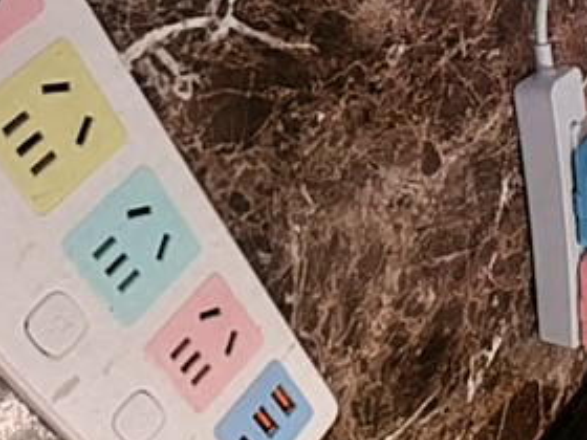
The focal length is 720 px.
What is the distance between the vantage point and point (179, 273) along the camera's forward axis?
20.6 centimetres

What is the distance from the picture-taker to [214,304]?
8.56 inches

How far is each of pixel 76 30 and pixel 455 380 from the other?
288 mm

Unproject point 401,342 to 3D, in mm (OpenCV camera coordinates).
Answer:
(52, 59, 340)

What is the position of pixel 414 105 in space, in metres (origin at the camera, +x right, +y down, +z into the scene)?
(0.056, -0.052, 0.325)

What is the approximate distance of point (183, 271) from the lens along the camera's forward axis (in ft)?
0.680

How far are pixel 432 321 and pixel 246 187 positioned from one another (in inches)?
5.72

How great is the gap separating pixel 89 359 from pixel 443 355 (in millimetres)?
228

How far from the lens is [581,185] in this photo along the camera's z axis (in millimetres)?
388

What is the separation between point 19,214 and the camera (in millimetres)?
169

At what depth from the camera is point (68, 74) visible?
17.3cm

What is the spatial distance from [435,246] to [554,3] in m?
0.190

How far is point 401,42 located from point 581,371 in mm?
331

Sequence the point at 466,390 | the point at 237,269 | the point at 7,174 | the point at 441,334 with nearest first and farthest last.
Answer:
the point at 7,174 < the point at 237,269 < the point at 441,334 < the point at 466,390

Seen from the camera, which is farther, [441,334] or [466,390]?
[466,390]

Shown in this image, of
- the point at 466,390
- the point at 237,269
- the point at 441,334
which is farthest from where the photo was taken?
the point at 466,390

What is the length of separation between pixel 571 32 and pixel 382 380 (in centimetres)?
26.5

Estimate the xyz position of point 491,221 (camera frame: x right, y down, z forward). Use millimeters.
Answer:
(109, 2, 386)

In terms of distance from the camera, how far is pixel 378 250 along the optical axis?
0.318m

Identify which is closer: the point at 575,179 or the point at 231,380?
the point at 231,380

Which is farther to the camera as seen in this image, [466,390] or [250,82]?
[466,390]

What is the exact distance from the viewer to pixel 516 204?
407 mm

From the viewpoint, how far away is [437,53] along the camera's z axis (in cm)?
33.5
